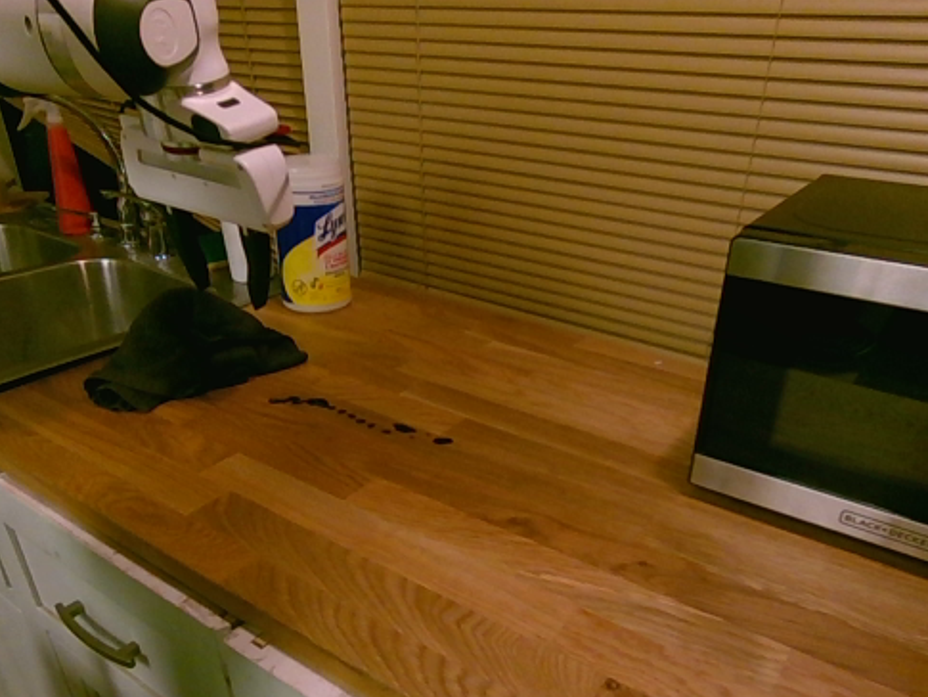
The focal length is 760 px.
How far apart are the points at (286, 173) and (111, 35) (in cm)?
18.2
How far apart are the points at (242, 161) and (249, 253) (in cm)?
10.3
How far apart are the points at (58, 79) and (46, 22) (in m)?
0.042
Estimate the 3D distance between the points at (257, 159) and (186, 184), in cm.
10.5
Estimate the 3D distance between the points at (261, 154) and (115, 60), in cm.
14.3
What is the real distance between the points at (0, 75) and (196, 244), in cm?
24.1
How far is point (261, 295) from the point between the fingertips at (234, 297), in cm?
5.2
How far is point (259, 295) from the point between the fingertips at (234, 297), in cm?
5.3
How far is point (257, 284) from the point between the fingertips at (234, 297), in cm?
6.1
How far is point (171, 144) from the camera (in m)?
0.689
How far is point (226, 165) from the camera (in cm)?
68.4
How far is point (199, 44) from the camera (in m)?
0.612
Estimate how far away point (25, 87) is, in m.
0.592
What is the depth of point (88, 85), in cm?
57.4
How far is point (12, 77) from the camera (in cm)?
58.2
